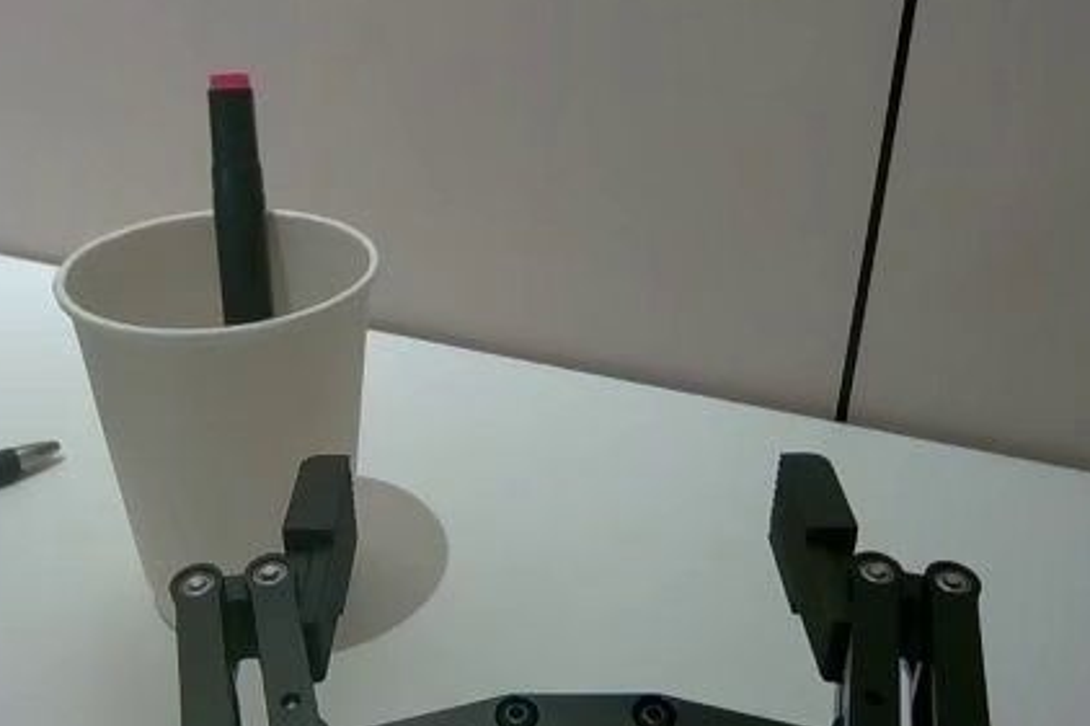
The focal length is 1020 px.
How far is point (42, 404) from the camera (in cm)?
43.0
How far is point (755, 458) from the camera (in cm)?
40.4
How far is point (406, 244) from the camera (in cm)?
48.2
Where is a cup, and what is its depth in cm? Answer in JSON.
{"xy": [213, 406], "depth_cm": 26.0}
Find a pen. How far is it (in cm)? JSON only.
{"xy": [233, 153], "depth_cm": 31.1}
